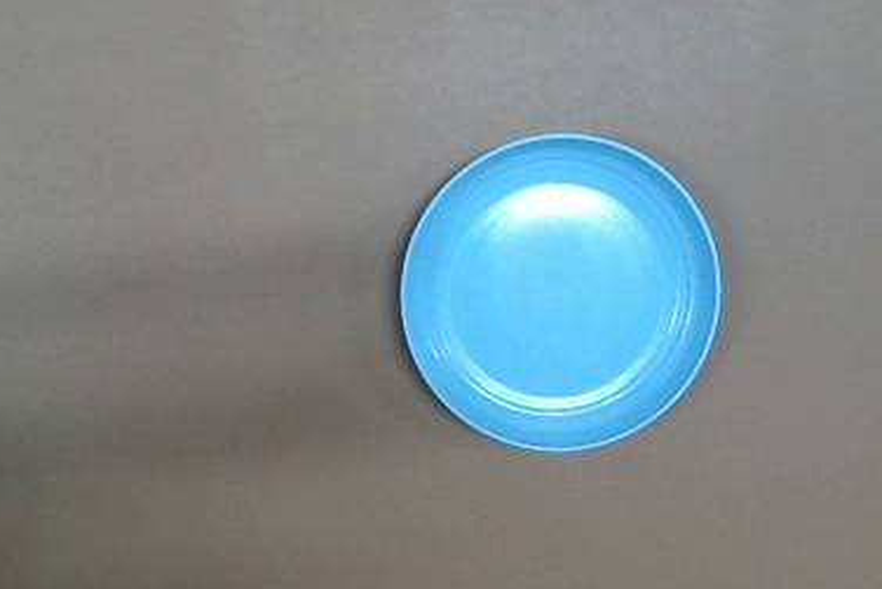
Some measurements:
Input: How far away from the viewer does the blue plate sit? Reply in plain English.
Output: About 57.0 cm from the camera.
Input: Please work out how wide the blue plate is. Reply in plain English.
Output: That'd be about 19.5 cm.
